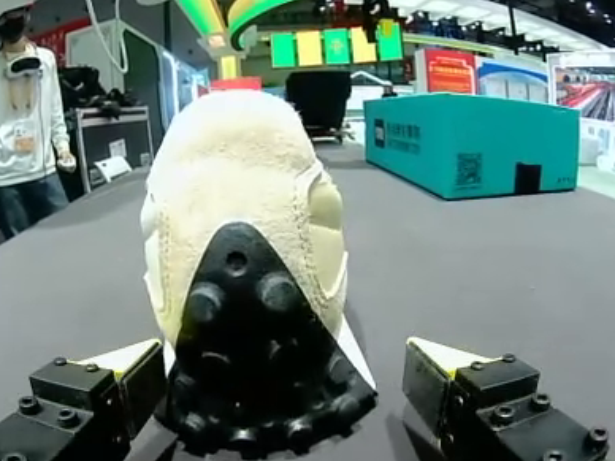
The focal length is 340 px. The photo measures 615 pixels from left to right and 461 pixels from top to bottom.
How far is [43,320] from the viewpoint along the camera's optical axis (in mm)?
178

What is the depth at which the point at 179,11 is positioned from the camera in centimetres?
506.1

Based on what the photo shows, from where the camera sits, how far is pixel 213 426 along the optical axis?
99mm

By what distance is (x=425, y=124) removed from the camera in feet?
1.439

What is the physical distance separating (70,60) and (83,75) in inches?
117.39

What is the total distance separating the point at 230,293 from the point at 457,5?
26.692ft

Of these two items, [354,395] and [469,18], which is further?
[469,18]

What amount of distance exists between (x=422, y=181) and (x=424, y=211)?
11.5 cm

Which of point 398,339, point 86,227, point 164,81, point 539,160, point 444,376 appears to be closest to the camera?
point 444,376

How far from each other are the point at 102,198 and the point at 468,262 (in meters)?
0.594

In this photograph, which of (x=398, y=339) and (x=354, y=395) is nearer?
(x=354, y=395)

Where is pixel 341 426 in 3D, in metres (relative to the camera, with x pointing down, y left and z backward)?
(0.076, -0.014, -0.114)

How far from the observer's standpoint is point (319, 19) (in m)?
5.660

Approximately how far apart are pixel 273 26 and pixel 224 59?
1.217 m

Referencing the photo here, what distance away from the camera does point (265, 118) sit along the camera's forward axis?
0.090 meters

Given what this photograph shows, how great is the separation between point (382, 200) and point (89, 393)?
404 mm

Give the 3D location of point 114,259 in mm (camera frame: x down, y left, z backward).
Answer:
(28, 182, -281)

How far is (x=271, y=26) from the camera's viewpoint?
19.206 feet

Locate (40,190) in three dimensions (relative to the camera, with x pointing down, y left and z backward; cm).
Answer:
(-16.6, 113.4, -109.5)

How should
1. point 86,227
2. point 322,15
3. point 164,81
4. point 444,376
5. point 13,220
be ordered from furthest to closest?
point 322,15, point 164,81, point 13,220, point 86,227, point 444,376

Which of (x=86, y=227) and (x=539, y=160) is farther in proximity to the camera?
(x=539, y=160)

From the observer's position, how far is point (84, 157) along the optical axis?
5.554 ft

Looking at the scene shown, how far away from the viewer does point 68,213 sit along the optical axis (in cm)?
45.4
